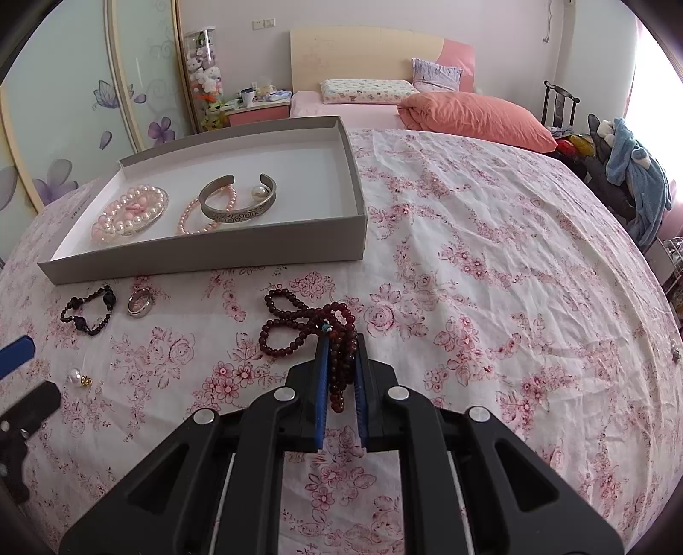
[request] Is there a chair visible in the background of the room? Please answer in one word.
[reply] Yes
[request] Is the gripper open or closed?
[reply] The gripper is nearly closed, with a narrow gap between its jaws.
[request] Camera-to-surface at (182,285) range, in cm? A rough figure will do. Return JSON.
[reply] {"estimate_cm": 15}
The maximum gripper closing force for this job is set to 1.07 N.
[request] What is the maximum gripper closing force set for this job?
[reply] 1.07 N
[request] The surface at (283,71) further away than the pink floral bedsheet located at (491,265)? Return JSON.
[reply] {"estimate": true}
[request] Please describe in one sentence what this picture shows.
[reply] A robotic or hand-held gripper is positioned over a bed with a floral cover, where several pieces of jewellery lie in and around a shallow box, with pillows and a headboard in the background.
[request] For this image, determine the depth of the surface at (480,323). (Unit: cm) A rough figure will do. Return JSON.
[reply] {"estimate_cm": 13}
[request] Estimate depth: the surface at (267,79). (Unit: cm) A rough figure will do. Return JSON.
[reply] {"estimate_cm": 155}
